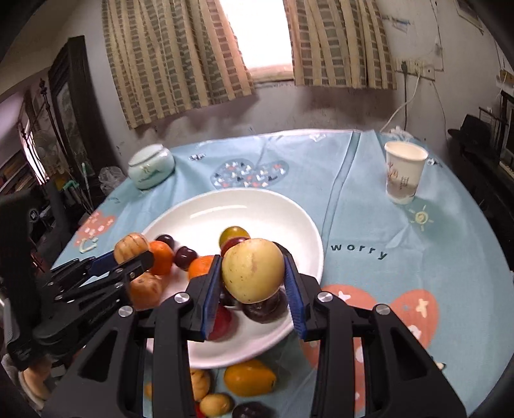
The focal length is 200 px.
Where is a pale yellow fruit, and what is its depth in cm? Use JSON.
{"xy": [252, 266], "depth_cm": 9.6}
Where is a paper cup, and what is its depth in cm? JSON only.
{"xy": [405, 159], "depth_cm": 20.2}
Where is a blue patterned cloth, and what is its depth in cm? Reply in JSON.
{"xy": [341, 196], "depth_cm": 28.7}
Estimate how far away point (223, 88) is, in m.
0.784
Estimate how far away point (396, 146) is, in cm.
23.3
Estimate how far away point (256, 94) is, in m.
0.877
